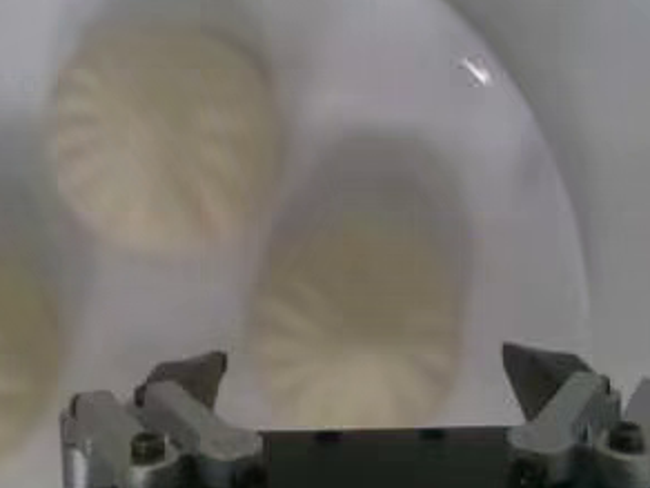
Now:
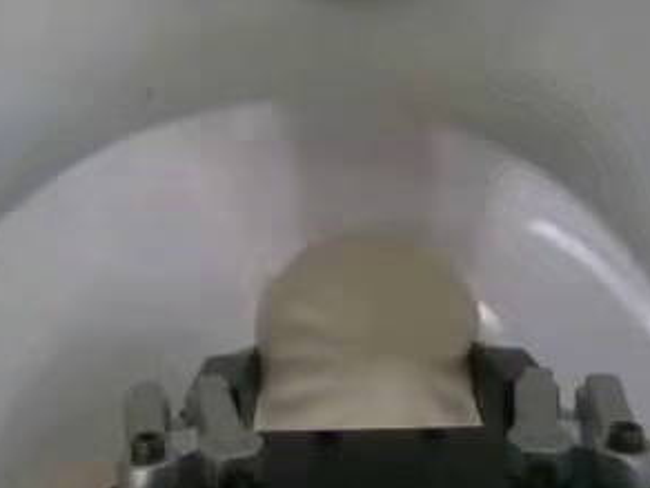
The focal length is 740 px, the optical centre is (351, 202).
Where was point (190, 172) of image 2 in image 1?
out of view
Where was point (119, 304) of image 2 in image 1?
out of view
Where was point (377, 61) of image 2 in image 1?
out of view
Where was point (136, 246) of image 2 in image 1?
out of view
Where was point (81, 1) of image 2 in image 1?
out of view
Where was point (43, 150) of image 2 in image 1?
out of view
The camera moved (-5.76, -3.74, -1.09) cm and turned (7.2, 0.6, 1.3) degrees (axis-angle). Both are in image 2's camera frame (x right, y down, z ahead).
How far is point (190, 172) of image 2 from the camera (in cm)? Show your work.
Same point in image 1: out of view, so can't triangulate
Depth by eye ~ 26.7 cm
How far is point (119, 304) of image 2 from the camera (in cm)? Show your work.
Same point in image 1: out of view, so can't triangulate
Depth by eye ~ 26.2 cm
